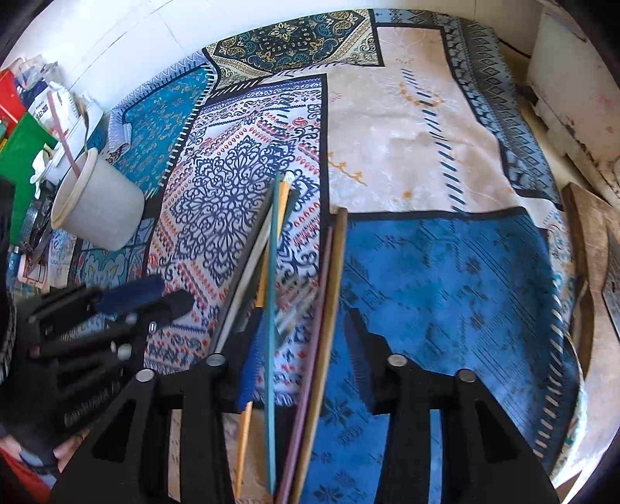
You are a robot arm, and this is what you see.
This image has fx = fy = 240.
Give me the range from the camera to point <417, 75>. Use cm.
20.0

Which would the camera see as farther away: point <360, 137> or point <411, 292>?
point <360, 137>

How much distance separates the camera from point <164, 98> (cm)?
30.7

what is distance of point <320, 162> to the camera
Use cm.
18.0

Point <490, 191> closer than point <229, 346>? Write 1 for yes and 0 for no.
0

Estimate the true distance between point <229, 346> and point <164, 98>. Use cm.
44.7

